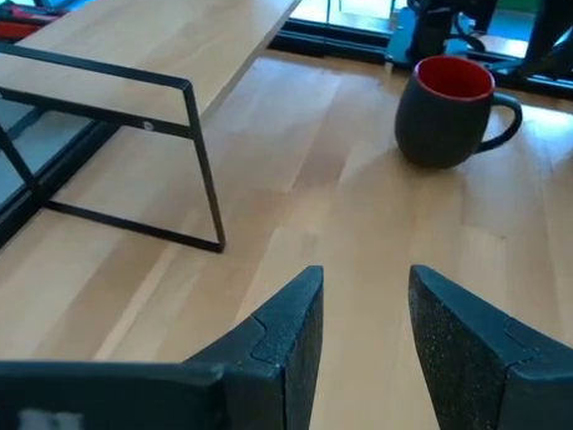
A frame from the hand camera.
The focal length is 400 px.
Q: Direction check: does moving the wooden board at pixel column 187, row 30 to the mug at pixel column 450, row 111 mean going left or right in the image?
A: right
Q: can you tell me if the mug is down or up from the wooden board at pixel column 187, row 30 in the picture?
A: down
